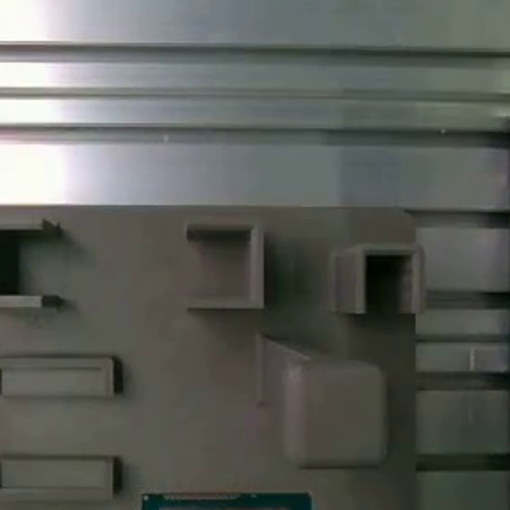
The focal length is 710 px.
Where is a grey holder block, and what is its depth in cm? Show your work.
Position in the image: (327, 400)
Opposite edges: (324, 355), (324, 468)
Span in pixels = 468 - 355 = 113 px
Actual span: about 3.1 cm
Distance = focal length * actual span / span in pixels = 710 * 3.1 / 113 = 19.5 cm
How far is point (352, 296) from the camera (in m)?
0.305
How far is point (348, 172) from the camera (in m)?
0.345
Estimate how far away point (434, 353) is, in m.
0.346
